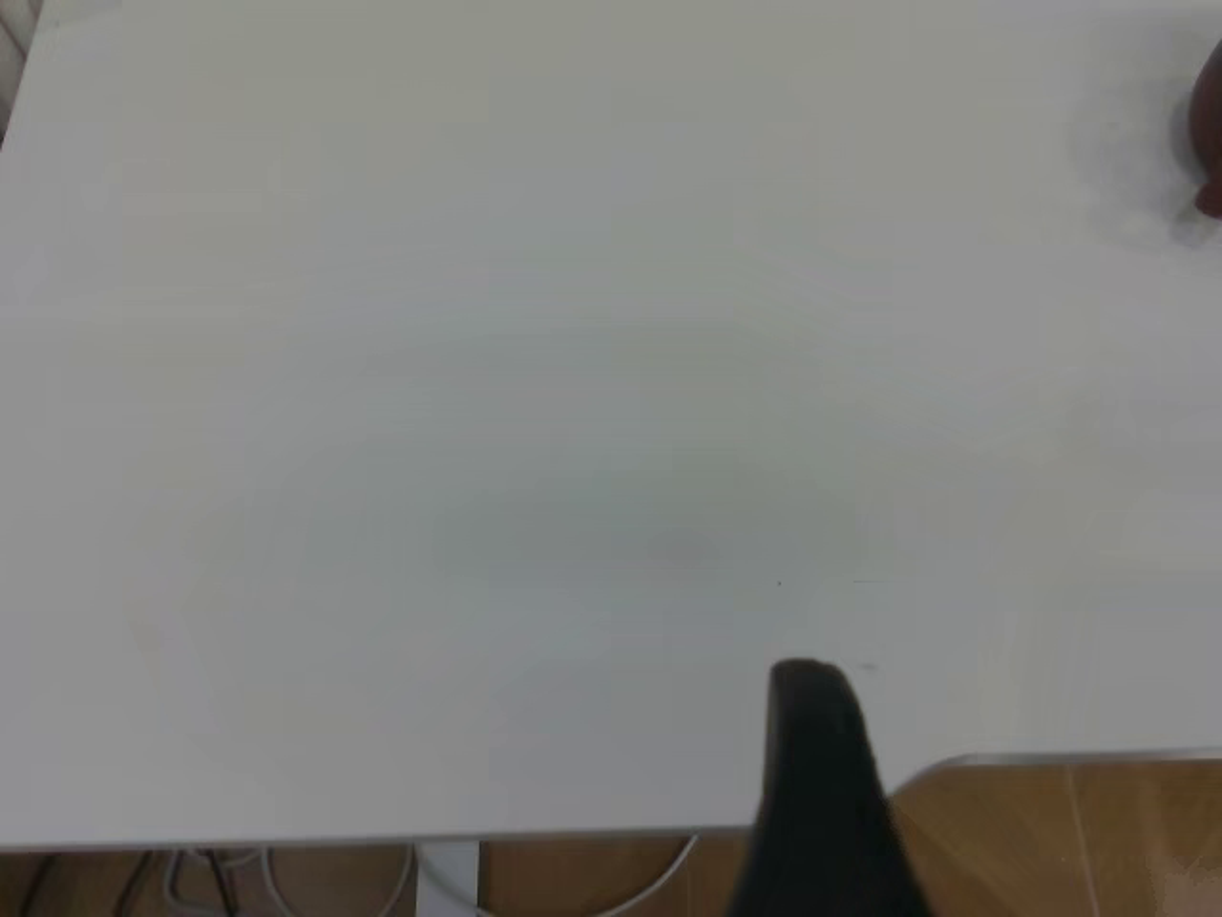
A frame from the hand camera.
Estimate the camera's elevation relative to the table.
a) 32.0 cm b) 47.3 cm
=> b
